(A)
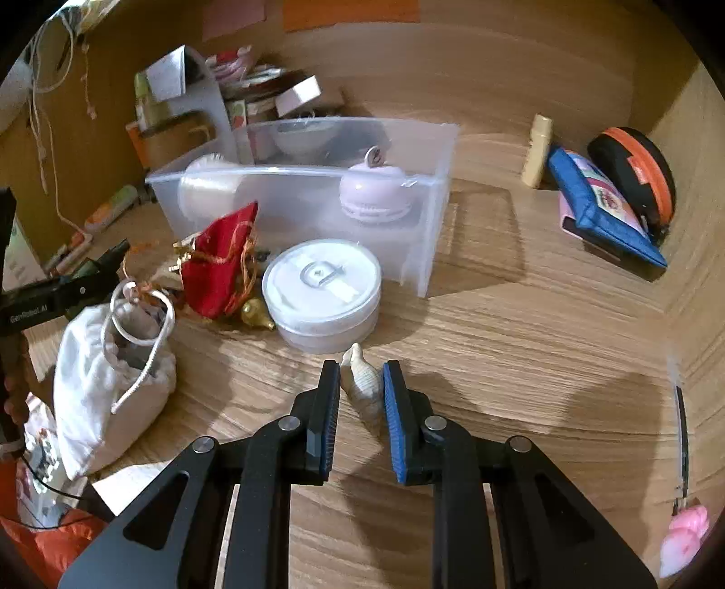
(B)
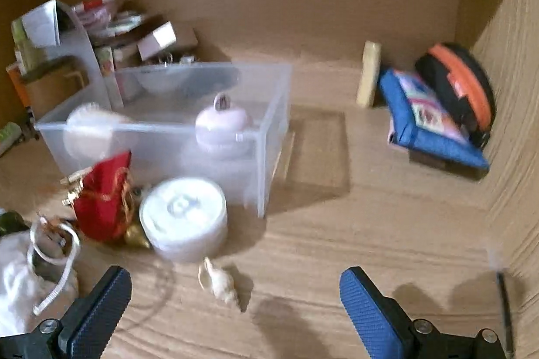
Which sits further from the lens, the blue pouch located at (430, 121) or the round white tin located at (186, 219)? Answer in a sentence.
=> The blue pouch is the more distant one.
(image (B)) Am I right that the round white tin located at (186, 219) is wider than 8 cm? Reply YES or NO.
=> NO.
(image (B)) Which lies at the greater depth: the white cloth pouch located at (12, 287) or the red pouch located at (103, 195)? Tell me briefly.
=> Probably the red pouch.
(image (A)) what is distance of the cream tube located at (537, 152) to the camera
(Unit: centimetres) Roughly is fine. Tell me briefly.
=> Roughly 26 cm.
